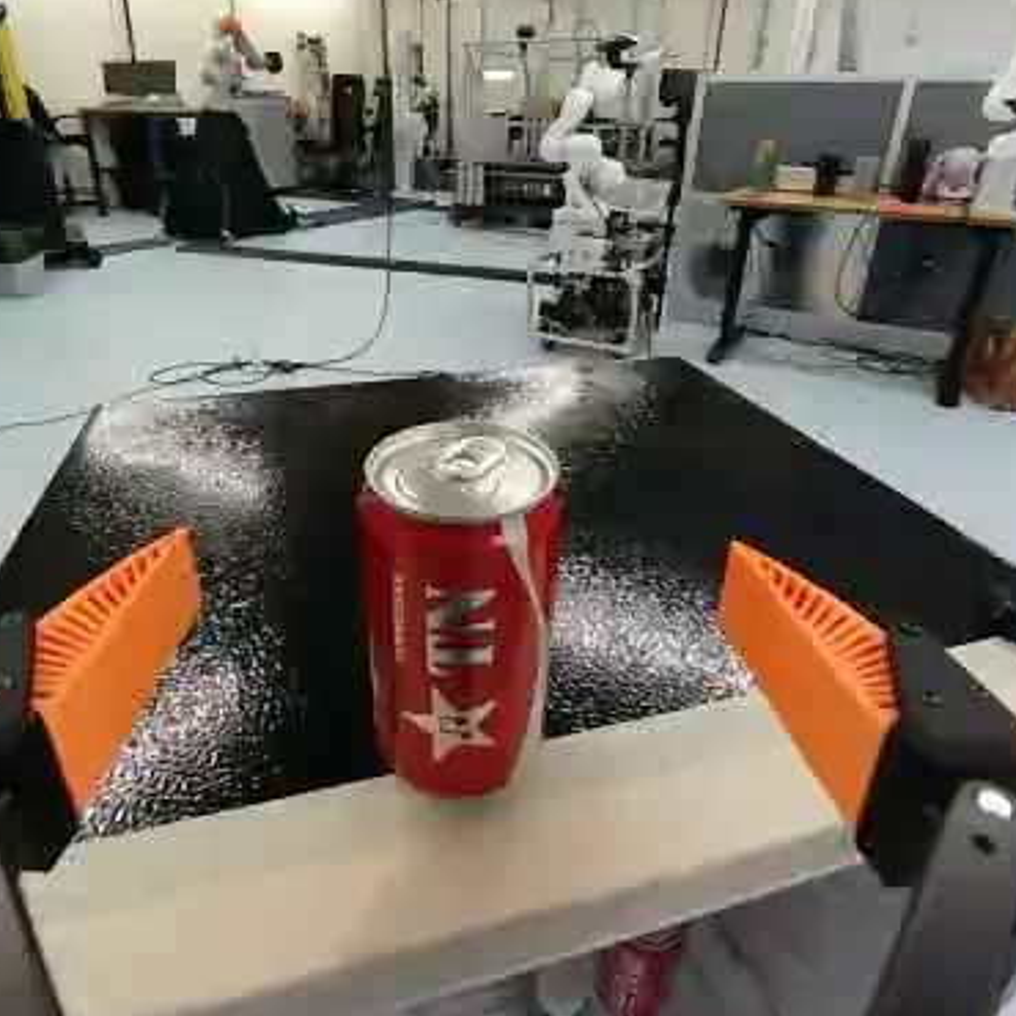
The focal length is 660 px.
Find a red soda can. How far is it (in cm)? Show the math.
Location: (638, 970)
Edges: (602, 961), (671, 981)
Apparent span = sqrt((671 - 602)**2 + (981 - 961)**2) = 72 px
Actual span ~ 4.8 cm
Distance from the camera = focal length * actual span / apparent span = 660 * 4.8 / 72 = 44.0 cm
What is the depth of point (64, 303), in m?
3.52
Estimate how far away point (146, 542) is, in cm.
34.1
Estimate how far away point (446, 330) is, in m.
3.24
